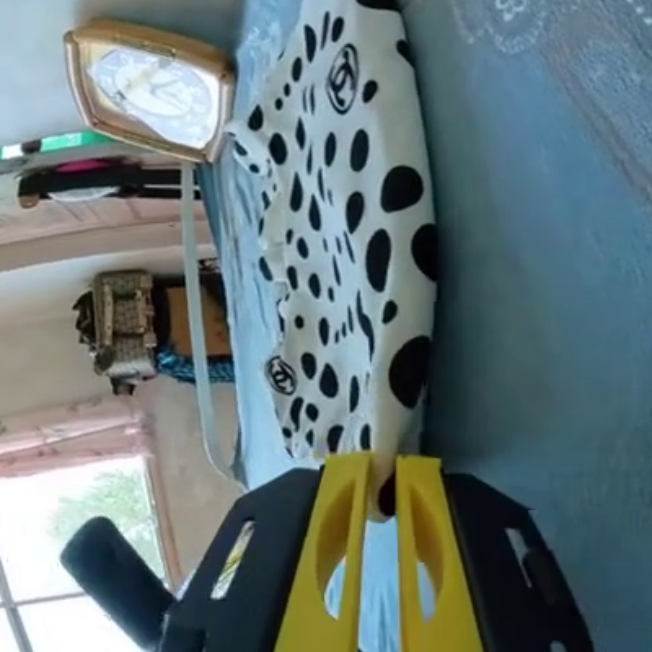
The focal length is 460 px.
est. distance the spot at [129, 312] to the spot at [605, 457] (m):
3.35
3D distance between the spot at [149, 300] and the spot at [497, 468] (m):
3.29
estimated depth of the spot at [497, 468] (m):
0.21
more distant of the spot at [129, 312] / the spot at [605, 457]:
spot at [129, 312]
